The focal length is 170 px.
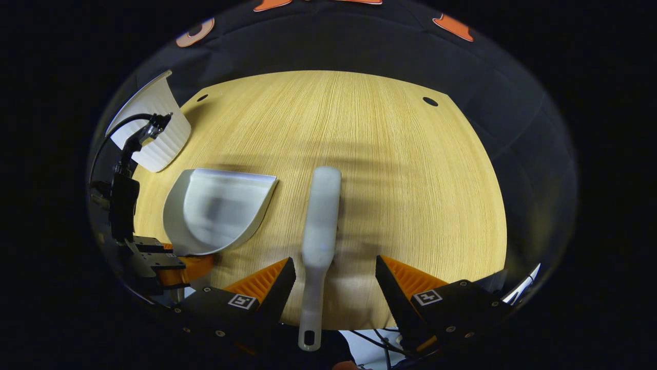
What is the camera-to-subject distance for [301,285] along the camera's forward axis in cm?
17.0

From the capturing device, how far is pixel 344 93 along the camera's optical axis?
0.35 metres

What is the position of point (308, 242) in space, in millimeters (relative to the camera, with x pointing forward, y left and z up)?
(160, 22, -62)

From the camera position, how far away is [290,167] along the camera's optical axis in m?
0.24

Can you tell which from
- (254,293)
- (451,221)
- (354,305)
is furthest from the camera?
(451,221)

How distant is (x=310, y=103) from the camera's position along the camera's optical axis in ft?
1.06

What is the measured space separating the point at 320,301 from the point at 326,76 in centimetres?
58.8

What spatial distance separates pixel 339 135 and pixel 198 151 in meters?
0.30

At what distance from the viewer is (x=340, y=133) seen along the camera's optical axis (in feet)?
0.91

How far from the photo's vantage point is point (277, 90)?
0.35 metres

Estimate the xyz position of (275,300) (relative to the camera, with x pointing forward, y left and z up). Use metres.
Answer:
(0.086, 0.038, -0.089)

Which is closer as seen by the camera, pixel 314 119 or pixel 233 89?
pixel 314 119

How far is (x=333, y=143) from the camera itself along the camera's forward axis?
268 mm

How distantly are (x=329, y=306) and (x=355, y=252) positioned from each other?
92mm

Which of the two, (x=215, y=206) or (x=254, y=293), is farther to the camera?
(x=215, y=206)

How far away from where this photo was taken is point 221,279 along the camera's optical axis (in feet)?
0.53

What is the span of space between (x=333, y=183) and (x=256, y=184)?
0.399ft

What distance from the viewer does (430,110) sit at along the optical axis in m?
0.34

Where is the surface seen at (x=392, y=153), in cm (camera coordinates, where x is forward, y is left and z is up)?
(26.3, -10.9, 7.0)

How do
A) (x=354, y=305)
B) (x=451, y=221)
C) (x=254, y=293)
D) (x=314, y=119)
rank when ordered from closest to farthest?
(x=254, y=293)
(x=354, y=305)
(x=451, y=221)
(x=314, y=119)

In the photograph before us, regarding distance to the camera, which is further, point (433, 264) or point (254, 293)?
point (433, 264)

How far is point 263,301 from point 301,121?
0.32 metres

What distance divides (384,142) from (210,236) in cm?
34.0
